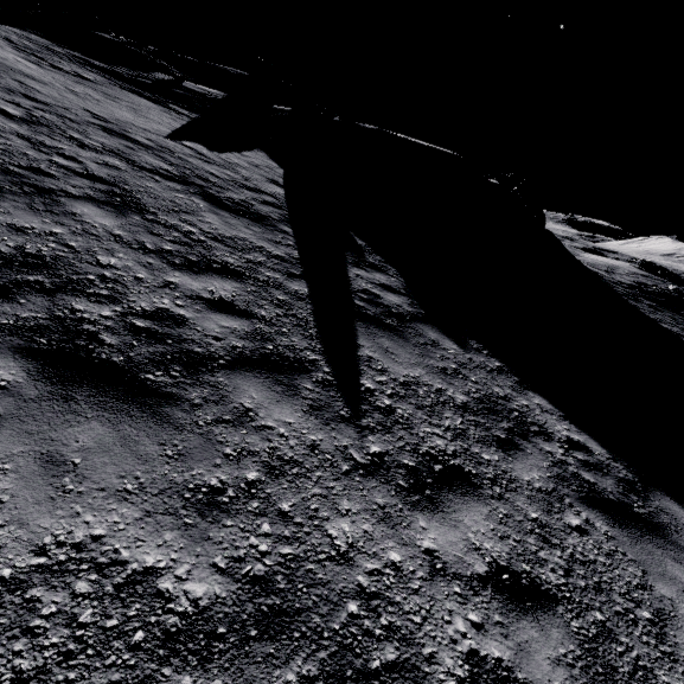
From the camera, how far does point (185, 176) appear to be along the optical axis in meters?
8.88

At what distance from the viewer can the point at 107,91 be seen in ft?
46.0

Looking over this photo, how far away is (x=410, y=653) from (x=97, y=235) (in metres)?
5.64

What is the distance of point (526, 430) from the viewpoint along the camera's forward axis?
17.6 ft

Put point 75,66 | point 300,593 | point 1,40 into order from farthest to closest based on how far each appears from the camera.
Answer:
1. point 75,66
2. point 1,40
3. point 300,593

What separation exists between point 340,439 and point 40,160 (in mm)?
6987

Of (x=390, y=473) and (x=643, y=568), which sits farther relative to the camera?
(x=643, y=568)

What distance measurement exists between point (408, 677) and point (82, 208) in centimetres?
660

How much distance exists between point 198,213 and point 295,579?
6.63m

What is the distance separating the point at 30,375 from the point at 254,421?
177cm

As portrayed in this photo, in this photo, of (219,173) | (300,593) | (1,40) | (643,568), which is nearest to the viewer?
(300,593)

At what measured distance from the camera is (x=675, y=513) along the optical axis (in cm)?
512

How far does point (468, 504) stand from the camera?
12.1 feet

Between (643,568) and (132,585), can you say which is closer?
(132,585)

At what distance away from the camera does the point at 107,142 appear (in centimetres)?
861

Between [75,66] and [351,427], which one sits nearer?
[351,427]

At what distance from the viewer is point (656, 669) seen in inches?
119

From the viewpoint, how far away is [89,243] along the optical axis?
15.6ft

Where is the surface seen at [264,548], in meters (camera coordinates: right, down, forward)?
(-0.52, 1.38, 2.54)

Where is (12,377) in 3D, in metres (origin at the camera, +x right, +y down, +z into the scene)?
(-2.48, 0.27, 2.80)

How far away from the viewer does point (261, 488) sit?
9.50ft

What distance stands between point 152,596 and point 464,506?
8.86ft

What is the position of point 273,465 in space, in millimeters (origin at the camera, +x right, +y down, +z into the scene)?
(-568, 1018, 3120)
